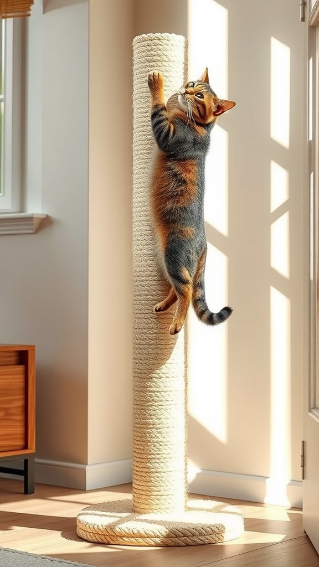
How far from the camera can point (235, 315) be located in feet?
8.93

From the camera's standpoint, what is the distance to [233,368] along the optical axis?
272cm

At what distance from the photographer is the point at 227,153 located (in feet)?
9.06

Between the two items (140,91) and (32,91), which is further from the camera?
(32,91)

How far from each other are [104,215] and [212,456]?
959 millimetres

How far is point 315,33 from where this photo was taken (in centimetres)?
218

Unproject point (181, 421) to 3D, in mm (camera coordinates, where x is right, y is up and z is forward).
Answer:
(63, -398, 2270)

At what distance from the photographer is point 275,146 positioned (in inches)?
104

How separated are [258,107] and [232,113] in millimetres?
103

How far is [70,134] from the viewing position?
293 cm

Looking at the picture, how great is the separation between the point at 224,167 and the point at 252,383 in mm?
759

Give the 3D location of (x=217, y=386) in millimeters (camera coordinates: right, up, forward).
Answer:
(204, -362, 2760)

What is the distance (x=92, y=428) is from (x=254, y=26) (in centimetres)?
153

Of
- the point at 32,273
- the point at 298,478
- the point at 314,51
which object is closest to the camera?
the point at 314,51

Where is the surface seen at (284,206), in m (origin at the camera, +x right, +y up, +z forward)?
(0.42, 0.26, 2.62)

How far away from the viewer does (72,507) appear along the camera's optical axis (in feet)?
8.32

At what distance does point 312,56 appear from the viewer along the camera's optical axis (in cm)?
219

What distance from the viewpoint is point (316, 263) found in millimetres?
2111

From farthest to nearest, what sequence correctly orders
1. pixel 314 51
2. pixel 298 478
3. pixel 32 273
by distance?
1. pixel 32 273
2. pixel 298 478
3. pixel 314 51

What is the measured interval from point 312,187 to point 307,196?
0.21 ft

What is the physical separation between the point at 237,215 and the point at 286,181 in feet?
0.70

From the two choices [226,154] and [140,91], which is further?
[226,154]

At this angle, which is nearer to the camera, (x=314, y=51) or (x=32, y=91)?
(x=314, y=51)
